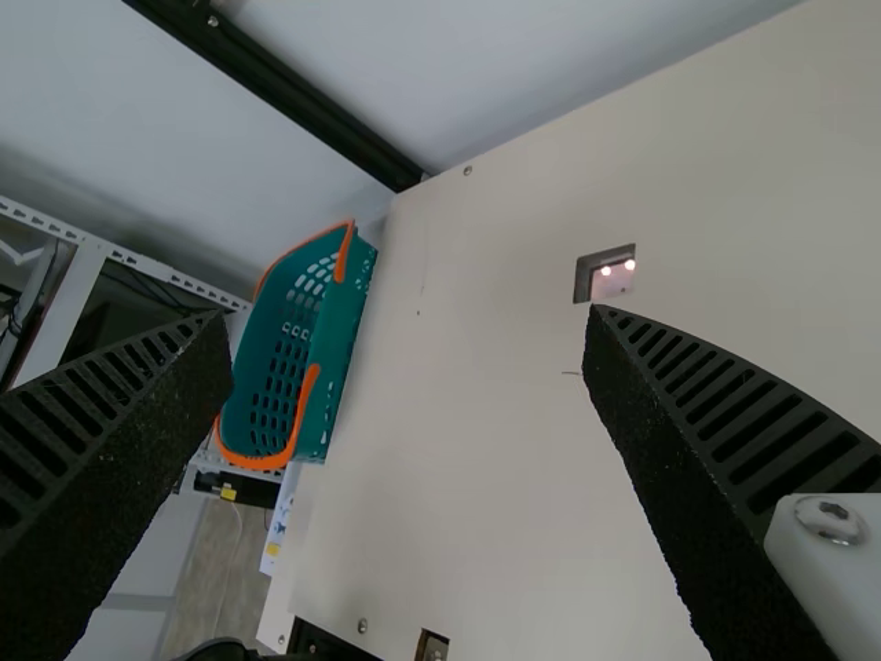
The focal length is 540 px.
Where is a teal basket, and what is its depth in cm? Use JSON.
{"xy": [277, 419], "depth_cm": 92.2}
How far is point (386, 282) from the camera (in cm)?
77.1
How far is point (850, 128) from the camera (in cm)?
38.8
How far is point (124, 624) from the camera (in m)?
2.455
